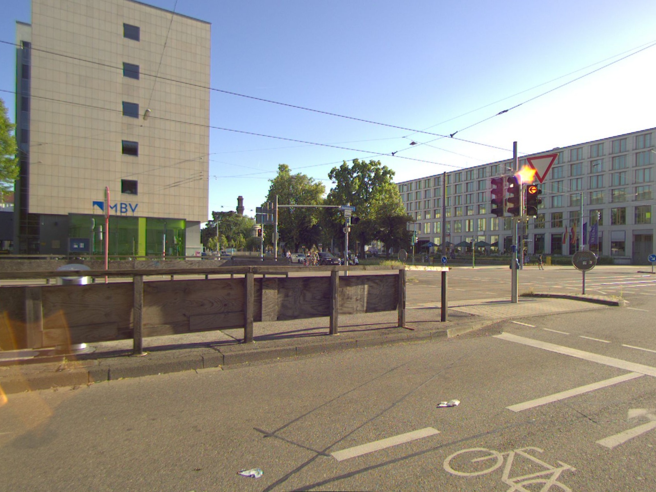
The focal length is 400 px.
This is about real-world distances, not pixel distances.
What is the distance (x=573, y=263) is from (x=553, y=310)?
4594mm

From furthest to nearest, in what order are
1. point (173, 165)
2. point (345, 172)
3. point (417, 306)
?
point (345, 172), point (173, 165), point (417, 306)

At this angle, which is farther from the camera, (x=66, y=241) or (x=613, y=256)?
(x=613, y=256)

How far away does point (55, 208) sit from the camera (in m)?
33.3

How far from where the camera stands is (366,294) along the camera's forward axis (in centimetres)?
683

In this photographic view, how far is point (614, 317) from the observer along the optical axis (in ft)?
29.8

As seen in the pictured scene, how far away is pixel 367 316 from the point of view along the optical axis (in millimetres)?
8136

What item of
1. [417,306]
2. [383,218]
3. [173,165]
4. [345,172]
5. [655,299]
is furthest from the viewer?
[345,172]

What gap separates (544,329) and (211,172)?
113 feet

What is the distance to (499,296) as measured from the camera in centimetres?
1238

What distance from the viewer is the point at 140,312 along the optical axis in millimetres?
5094

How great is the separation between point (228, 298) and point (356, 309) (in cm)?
222

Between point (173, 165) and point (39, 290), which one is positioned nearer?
point (39, 290)

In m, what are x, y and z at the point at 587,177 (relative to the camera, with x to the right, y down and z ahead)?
(50.98, -12.93, 78.87)

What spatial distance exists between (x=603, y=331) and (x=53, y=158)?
127 feet

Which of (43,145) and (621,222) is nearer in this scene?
(43,145)

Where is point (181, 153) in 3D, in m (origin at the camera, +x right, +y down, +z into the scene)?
(-13.75, -8.34, 38.12)

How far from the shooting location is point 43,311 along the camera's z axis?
4.59 m

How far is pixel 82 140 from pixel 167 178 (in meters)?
7.13

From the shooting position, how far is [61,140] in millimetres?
33436

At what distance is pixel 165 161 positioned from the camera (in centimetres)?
3742

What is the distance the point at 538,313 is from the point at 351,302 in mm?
5191

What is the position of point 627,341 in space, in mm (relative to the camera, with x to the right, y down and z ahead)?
(4993, 1531, 6682)
